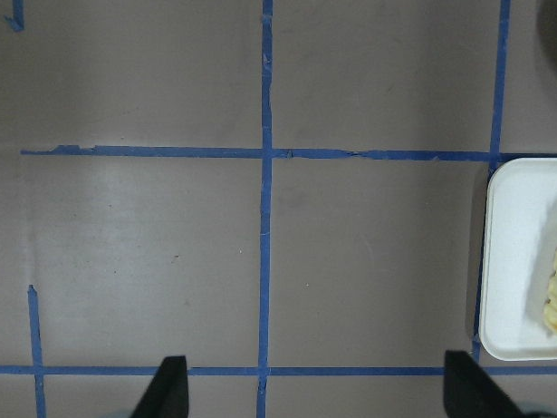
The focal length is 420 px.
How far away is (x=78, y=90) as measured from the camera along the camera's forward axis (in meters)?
0.422

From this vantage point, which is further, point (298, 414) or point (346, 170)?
point (298, 414)

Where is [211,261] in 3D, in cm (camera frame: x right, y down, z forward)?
(-7.1, 5.6, 44.9)

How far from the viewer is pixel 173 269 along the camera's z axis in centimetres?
44.9

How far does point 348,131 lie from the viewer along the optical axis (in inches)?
17.08

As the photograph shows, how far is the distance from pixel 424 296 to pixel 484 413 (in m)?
0.363

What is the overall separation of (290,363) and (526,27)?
43.0 centimetres

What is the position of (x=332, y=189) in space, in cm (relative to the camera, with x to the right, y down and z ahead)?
(5.7, -2.0, 44.2)

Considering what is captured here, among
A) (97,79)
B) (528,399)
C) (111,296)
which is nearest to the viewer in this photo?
(97,79)

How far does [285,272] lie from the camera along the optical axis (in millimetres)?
453

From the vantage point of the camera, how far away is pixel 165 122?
0.428m

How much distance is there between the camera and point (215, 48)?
42.0 centimetres

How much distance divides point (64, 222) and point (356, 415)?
383mm

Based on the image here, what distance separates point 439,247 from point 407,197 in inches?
2.63

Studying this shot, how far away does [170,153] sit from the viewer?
0.433 meters

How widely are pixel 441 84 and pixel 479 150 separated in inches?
3.15

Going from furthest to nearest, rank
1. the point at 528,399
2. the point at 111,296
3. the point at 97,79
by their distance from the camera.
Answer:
the point at 528,399 > the point at 111,296 > the point at 97,79

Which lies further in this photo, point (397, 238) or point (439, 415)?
point (439, 415)

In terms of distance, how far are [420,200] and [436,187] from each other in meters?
0.021

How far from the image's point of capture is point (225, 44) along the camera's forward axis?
0.419 meters

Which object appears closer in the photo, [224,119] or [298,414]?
[224,119]

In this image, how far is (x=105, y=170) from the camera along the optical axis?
1.420 feet

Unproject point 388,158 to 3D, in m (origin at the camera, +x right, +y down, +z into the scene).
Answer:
(0.115, -0.053, 0.439)
